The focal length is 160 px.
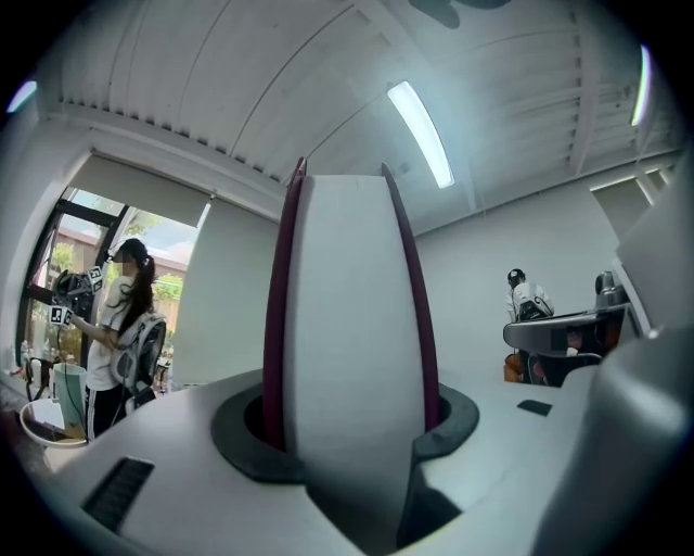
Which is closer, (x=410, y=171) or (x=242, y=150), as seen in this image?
(x=242, y=150)

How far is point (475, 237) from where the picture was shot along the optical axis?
6.865 feet

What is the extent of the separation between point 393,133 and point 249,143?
148.2cm

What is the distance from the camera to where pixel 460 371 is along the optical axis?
1.792 metres

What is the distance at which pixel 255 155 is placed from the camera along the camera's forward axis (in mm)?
1431

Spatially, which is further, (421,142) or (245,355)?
(245,355)

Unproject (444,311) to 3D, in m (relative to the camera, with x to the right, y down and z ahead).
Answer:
(1.437, 0.482, 2.191)

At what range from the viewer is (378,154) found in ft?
5.049

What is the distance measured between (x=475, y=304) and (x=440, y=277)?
0.658 meters

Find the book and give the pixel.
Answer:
[347, 327]

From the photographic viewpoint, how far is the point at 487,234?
196.9 centimetres

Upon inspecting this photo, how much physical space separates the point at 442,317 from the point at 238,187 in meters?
3.195

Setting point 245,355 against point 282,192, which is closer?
point 245,355

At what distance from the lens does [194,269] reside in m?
1.223

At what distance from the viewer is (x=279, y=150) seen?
4.663 feet

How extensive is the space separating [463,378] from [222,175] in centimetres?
390.0

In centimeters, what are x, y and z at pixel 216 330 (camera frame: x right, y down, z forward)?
(-123.0, 49.1, 126.5)

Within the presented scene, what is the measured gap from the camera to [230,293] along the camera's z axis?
1452mm
